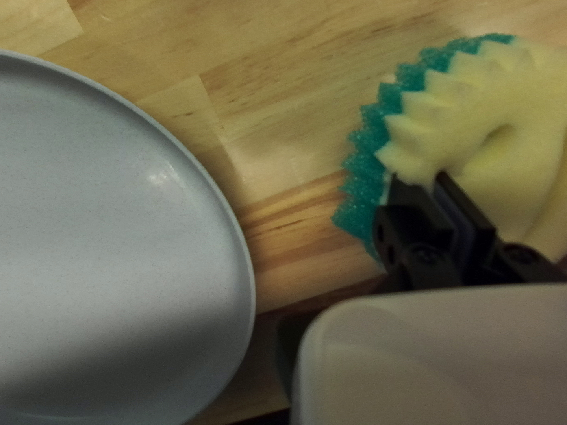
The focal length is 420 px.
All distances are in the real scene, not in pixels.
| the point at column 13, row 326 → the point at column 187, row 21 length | 20 centimetres |
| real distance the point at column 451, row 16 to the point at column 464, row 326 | 16 centimetres |
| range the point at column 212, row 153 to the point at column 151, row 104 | 4 centimetres |
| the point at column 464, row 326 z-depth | 8 centimetres |
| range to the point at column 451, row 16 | 19 centimetres |
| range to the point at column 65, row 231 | 22 centimetres |
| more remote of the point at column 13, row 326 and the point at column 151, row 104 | The point at column 13, row 326 |
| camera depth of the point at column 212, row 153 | 21 centimetres |
